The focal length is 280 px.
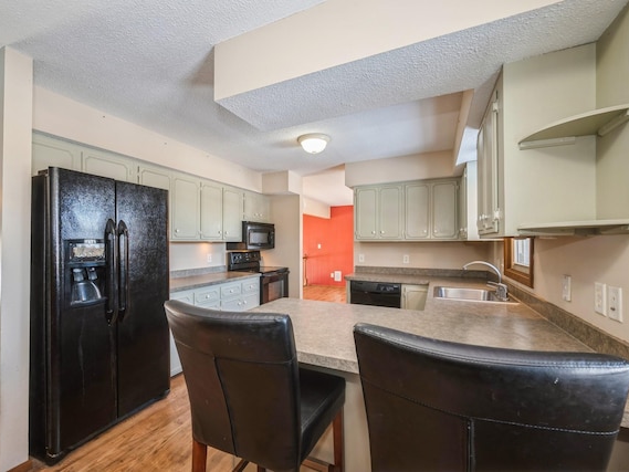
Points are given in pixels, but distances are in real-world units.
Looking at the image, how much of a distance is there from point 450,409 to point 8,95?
2.60 m

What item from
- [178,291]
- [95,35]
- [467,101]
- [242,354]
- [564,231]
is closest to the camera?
[242,354]

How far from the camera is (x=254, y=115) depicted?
1780 millimetres

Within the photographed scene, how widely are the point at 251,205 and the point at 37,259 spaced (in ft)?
9.68

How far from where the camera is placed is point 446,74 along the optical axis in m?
1.41

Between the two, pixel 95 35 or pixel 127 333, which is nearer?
pixel 95 35

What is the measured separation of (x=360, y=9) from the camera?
1.27m

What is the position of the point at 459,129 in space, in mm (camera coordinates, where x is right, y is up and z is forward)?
(1226, 904, 2478)

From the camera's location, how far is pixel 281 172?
14.7ft

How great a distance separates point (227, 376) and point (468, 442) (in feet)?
2.35

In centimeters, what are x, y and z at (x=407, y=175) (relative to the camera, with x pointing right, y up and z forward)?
(119, 78, 372)

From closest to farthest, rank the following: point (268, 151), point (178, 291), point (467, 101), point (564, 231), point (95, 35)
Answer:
point (564, 231), point (95, 35), point (467, 101), point (178, 291), point (268, 151)

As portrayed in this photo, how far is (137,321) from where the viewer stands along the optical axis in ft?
6.89

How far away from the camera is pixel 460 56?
1.29m

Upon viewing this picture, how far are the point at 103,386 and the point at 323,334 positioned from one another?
65.6 inches

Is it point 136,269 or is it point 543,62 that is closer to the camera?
point 543,62

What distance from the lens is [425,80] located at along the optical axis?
1450 mm

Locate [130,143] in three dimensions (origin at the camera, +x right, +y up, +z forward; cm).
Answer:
(-176, 89, 262)

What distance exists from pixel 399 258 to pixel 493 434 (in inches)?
141

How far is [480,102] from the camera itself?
5.58 ft

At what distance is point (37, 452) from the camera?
5.52 ft

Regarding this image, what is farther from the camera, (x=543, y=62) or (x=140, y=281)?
(x=140, y=281)

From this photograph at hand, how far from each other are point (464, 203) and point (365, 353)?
2946 millimetres
